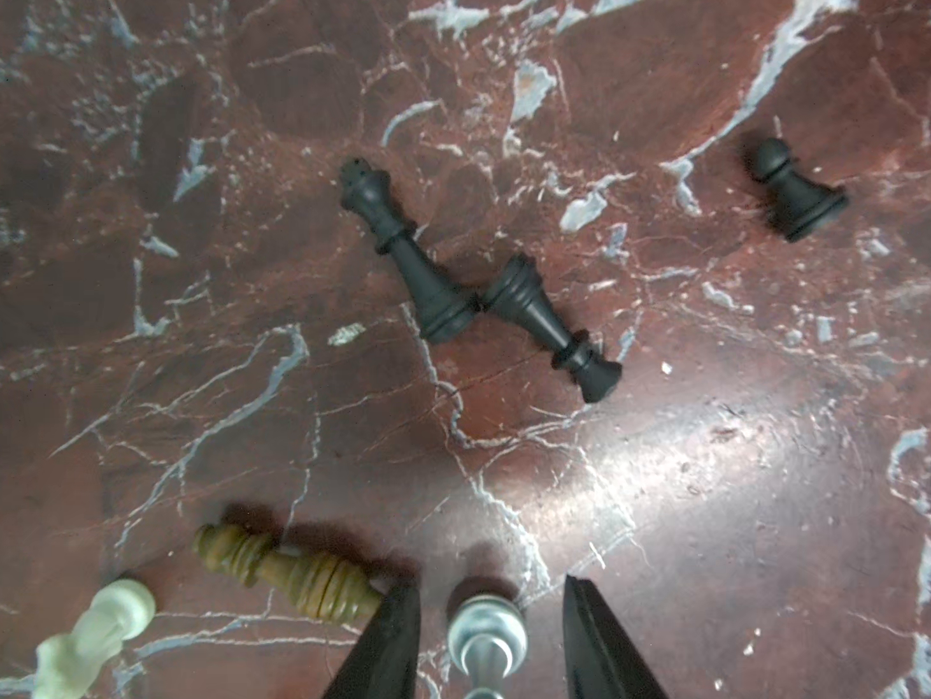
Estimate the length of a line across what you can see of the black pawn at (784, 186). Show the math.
Actual size ≈ 2.7 cm
Endpoints: (746, 149), (823, 223)
Size in the image = sqrt((823 - 746)^2 + (223 - 149)^2) = 107 px
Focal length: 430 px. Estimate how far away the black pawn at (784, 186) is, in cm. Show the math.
Distance from the camera = focal length * actual size / size in the image = 430 * 2.7 / 107 = 10.9 cm
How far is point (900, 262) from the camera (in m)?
0.116
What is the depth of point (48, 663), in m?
0.116
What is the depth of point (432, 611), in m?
0.139
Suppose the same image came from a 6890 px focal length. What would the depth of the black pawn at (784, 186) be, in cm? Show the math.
Distance from the camera = focal length * actual size / size in the image = 6890 * 2.7 / 107 = 173.9 cm
